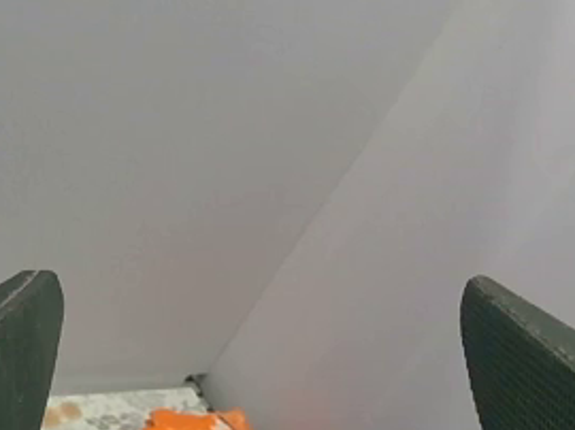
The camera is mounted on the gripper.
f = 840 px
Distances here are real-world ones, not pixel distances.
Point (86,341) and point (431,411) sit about 0.424 m from each other.
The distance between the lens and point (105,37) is 0.765 m.
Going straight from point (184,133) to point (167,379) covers 0.433 m.
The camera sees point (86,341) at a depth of 1.028 m.
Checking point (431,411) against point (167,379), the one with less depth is point (431,411).
